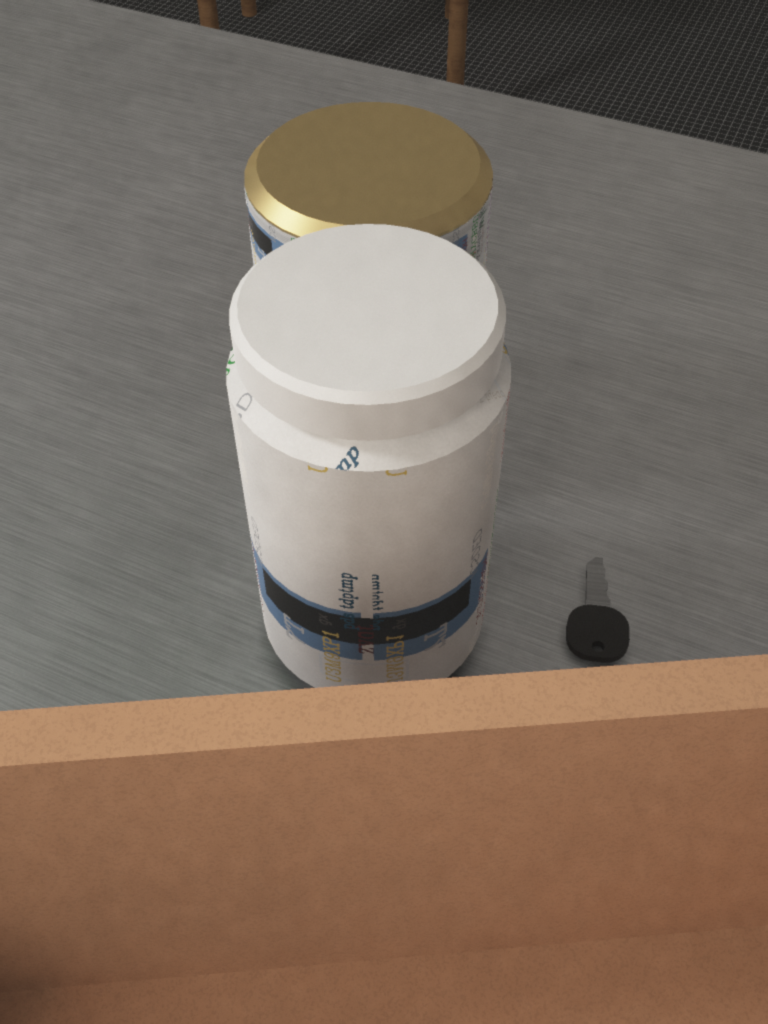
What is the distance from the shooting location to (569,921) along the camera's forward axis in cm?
26.3

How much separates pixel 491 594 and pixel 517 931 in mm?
114

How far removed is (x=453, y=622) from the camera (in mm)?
301

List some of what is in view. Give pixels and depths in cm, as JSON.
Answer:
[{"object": "key", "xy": [597, 621], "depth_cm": 33.9}]

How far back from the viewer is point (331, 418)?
0.762 ft

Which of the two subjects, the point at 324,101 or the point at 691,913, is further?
the point at 324,101

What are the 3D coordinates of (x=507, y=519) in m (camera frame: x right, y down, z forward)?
(0.043, 0.003, 0.370)

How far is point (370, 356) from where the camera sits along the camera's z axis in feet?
0.770

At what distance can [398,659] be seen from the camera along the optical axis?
0.301 m

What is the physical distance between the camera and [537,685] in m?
0.190

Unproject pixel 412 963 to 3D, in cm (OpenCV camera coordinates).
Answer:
(0.7, 11.5, 27.2)

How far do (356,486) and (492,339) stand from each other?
0.045m

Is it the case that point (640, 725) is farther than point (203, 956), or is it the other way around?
point (203, 956)

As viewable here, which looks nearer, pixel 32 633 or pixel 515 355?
pixel 32 633

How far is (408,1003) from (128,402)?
9.45 inches

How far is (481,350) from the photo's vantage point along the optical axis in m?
0.236

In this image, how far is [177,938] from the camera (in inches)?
9.81

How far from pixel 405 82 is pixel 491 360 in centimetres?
37.4
